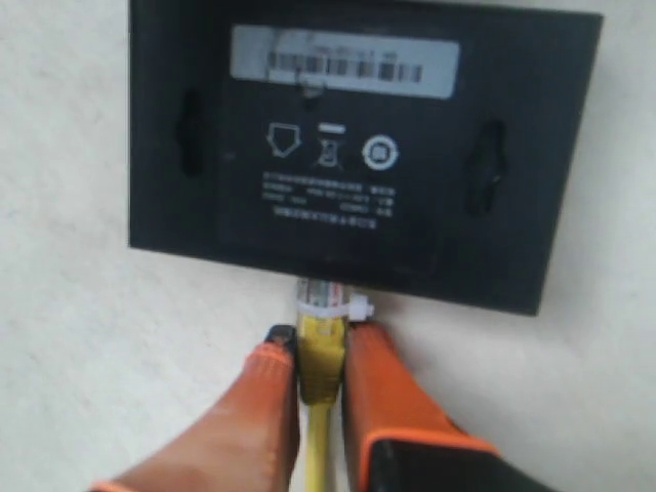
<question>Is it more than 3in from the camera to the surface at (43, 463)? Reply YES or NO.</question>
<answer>YES</answer>
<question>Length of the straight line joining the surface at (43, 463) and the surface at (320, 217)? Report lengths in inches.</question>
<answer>5.0</answer>
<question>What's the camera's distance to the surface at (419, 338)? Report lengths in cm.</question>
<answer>12.3</answer>
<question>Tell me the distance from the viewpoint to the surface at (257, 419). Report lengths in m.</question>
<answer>0.076</answer>
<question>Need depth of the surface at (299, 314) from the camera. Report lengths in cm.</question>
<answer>11.1</answer>
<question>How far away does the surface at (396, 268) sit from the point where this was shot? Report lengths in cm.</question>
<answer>9.9</answer>
